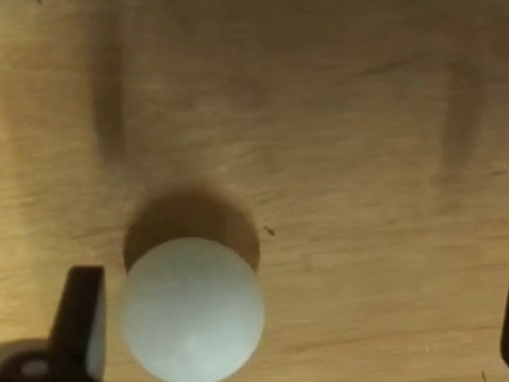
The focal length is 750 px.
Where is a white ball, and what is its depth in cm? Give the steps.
Position in the image: (192, 296)
Opposite edges: (122, 297), (262, 326)
Size in the image = √((262 - 122)² + (326 - 297)²) = 143 px
Actual size ≈ 3.7 cm
Distance = focal length · actual size / size in the image = 750 · 3.7 / 143 = 19.4 cm
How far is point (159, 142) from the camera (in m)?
0.208
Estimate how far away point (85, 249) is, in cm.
22.3
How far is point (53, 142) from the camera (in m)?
0.209
